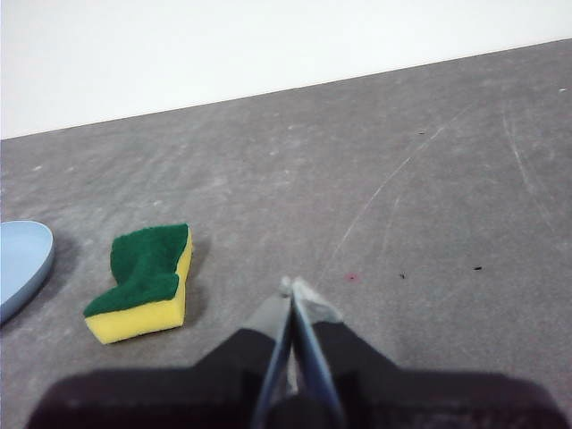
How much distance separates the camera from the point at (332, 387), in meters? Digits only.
0.07
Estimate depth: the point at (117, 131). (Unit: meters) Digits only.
0.75
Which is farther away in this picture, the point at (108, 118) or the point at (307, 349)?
point at (108, 118)
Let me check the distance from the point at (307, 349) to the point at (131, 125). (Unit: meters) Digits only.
0.76
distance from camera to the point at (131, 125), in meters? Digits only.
0.77
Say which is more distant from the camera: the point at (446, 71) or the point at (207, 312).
point at (446, 71)
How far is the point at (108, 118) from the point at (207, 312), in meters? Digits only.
0.67
